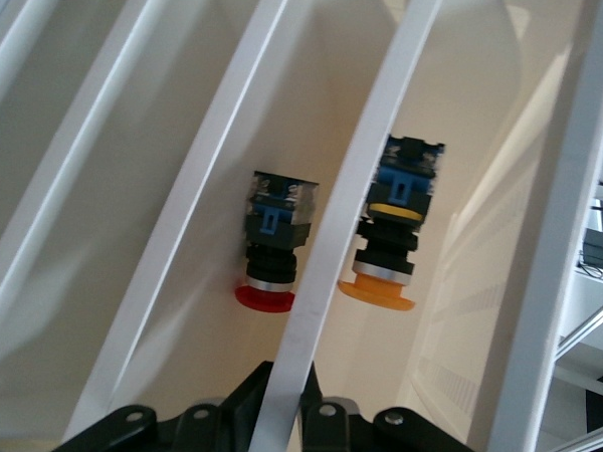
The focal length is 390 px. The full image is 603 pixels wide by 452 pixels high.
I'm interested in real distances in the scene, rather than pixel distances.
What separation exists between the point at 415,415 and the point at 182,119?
0.211m

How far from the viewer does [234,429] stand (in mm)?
113

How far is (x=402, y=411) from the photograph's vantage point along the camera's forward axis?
0.110m

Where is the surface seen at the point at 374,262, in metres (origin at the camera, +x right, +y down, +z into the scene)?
(0.036, 0.018, 0.194)

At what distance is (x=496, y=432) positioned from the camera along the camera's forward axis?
11.1 cm

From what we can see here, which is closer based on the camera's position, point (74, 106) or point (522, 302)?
point (522, 302)

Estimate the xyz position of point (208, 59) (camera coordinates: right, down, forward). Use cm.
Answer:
(-5.9, -10.5, 24.9)

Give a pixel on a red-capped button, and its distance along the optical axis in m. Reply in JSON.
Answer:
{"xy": [268, 245], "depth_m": 0.221}

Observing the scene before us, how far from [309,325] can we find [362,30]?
18.3 cm

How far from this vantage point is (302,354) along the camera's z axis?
4.84 inches

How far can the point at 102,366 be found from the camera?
13.4 centimetres

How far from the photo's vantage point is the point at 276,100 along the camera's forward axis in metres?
0.217

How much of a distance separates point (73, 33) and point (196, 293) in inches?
6.73

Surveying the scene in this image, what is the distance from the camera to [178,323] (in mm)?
178

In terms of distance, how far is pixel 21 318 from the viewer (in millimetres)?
174

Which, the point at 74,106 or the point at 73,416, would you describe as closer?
the point at 73,416

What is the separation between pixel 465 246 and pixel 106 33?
29.9cm

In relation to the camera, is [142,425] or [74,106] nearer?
[142,425]
